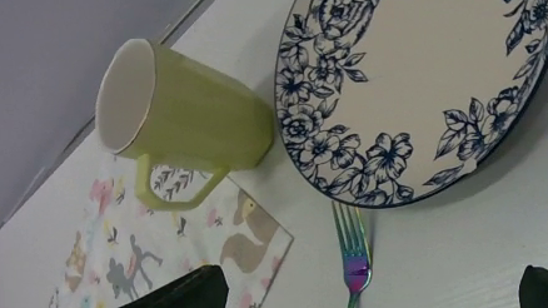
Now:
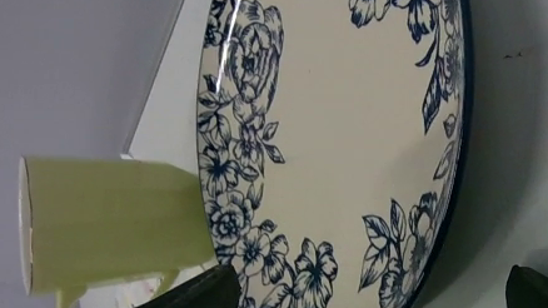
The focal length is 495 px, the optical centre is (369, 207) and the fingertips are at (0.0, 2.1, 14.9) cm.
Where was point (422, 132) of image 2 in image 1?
[504, 54]
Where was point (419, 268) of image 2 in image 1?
[501, 128]
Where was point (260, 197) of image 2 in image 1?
[333, 109]
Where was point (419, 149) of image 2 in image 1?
[500, 64]
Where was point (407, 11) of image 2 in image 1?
out of view
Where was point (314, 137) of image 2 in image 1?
[401, 62]
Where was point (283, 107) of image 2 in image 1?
[373, 42]
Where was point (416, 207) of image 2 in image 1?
[494, 99]
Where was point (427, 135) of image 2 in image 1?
[508, 56]
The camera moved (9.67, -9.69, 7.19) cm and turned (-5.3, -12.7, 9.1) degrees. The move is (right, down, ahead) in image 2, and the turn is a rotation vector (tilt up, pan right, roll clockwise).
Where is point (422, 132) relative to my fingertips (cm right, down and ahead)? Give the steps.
In image 1: (504, 54)
Lens distortion: small
Corrected for the turn = (504, 54) rotated by (5.3, 12.7, -9.1) degrees = (605, -46)
Parallax in x = 605 - 422 = 183 px
Pixels from centre = 605 - 369 = 236 px
Depth = (focal length * move right - pixels from centre * move ahead) / parallax = (495 * 9.67 - 236 * 7.19) / 183 = (4786.65 - 1696.84) / 183 = 3089.81 / 183 = 16.9 cm
Right of the camera = (x - centre x) * depth / focal length = (422 - 369) * 16.9 / 495 = 1.8 cm
Down from the camera = (y - centre y) * depth / focal length = (132 - 207) * 16.9 / 495 = -2.6 cm
From the fingertips = (right, down, depth) - fingertips = (1.8, -2.6, 16.9) - (0.0, 2.1, 14.9) = (1.8, -4.7, 2.0) cm
Would the fingertips close on that exact spot? no
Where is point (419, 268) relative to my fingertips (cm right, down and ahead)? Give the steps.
In image 1: (501, 128)
Lens distortion: small
Corrected for the turn = (501, 128) rotated by (5.3, 12.7, -9.1) degrees = (612, 39)
Parallax in y = 39 - 268 = -229 px
Pixels from centre = 39 - 207 = -168 px
Depth = (focal length * move down - pixels from centre * move ahead) / parallax = (495 * (-9.69) - (-168) * 7.19) / (-229) = (-4796.55 - (-1207.92)) / (-229) = -3588.63 / (-229) = 15.7 cm
Right of the camera = (x - centre x) * depth / focal length = (419 - 369) * 15.7 / 495 = 1.6 cm
Down from the camera = (y - centre y) * depth / focal length = (268 - 207) * 15.7 / 495 = 1.9 cm
From the fingertips = (right, down, depth) - fingertips = (1.6, 1.9, 15.7) - (0.0, 2.1, 14.9) = (1.6, -0.2, 0.8) cm
Would the fingertips close on that exact spot? maybe
